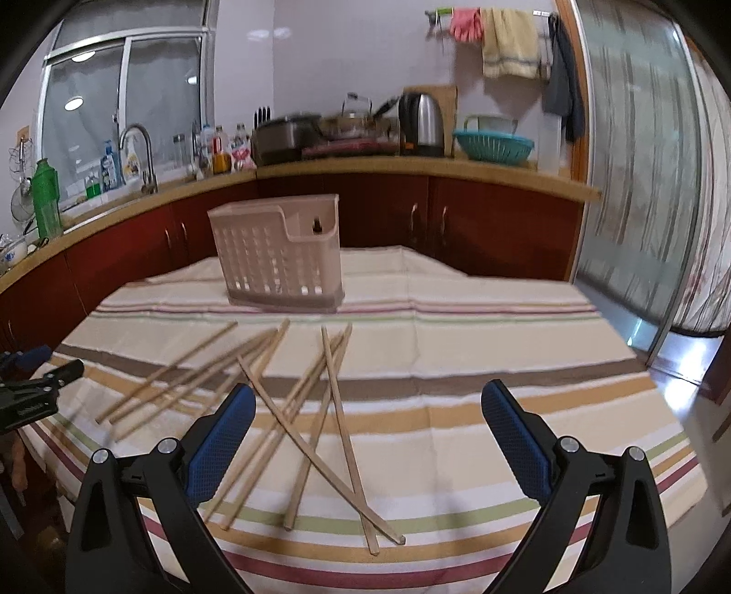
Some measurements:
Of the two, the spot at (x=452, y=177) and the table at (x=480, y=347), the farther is the spot at (x=452, y=177).
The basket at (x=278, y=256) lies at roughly 344 mm from the camera.
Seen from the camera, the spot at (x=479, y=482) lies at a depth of 170 mm.
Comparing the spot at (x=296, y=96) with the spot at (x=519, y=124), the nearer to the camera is the spot at (x=519, y=124).
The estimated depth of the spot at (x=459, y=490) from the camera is 167 mm.
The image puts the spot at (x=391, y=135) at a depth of 1025 mm.
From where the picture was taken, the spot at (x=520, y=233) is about 573 mm away.
